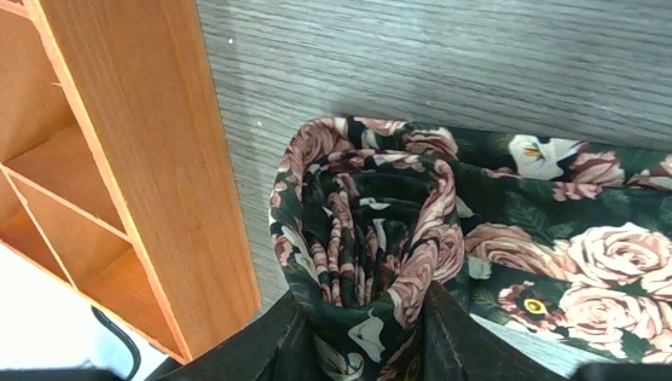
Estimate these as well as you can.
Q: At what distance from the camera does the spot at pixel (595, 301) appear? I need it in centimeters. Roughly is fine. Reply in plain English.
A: The distance between the lens and the spot at pixel (595, 301) is 14cm.
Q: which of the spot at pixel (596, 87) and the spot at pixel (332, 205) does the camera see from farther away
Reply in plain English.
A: Of the two, the spot at pixel (596, 87) and the spot at pixel (332, 205), the farther is the spot at pixel (332, 205).
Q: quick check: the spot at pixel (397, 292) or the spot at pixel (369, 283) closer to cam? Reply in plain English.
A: Depth-wise, of the spot at pixel (397, 292) and the spot at pixel (369, 283), the nearer is the spot at pixel (397, 292).
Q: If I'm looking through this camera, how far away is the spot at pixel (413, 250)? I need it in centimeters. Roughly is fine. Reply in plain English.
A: The spot at pixel (413, 250) is at a depth of 12cm.
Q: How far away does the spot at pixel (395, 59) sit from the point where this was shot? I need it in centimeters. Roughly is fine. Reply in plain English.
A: The spot at pixel (395, 59) appears at a camera distance of 14cm.
